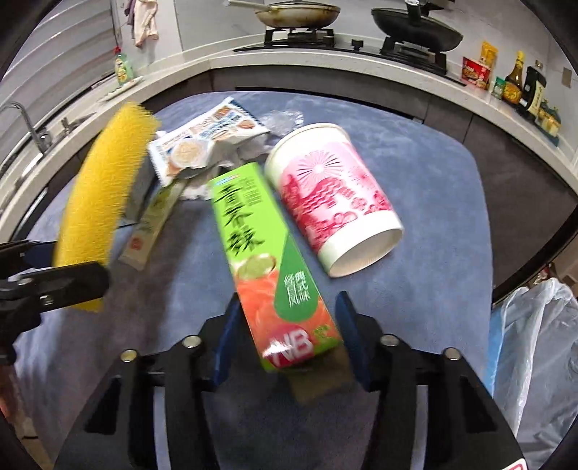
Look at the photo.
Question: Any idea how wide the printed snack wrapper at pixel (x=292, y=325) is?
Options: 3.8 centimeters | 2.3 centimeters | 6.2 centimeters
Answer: 3.8 centimeters

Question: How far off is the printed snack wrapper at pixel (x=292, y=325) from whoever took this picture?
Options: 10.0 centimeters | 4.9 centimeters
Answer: 10.0 centimeters

